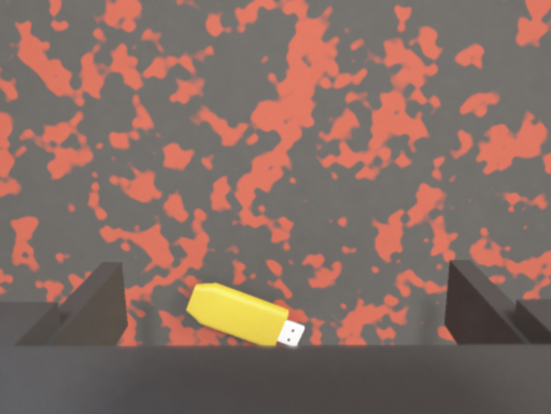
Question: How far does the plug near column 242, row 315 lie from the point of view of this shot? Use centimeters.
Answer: roughly 15.9 cm

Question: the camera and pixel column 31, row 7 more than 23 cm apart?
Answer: nope

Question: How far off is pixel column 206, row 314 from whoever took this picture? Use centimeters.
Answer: roughly 15.9 cm

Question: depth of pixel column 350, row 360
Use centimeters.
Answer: roughly 6.4 cm

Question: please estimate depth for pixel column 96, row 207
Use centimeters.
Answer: roughly 15.6 cm

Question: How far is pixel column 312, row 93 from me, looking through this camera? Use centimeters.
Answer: roughly 14.6 cm

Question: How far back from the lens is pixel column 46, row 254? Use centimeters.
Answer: roughly 16.0 cm

